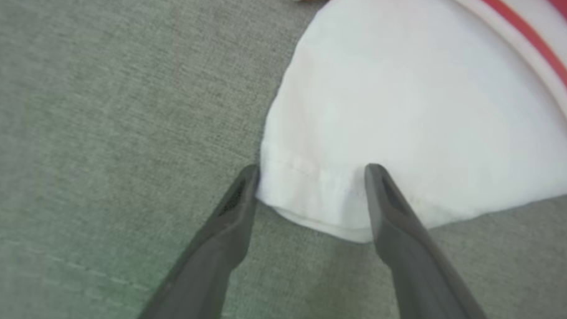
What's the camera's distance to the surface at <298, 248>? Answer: I'd say 100 millimetres.
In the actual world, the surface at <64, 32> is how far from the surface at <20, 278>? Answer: ~77 millimetres
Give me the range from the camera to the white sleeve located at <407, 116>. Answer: 112 millimetres from the camera.
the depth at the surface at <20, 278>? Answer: Approximately 88 millimetres.
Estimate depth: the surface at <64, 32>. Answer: Close to 102 millimetres.
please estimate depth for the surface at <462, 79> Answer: Roughly 116 millimetres from the viewpoint.
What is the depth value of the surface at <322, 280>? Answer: 98 millimetres or so.
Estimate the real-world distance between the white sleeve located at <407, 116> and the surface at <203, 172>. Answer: Around 77 millimetres.
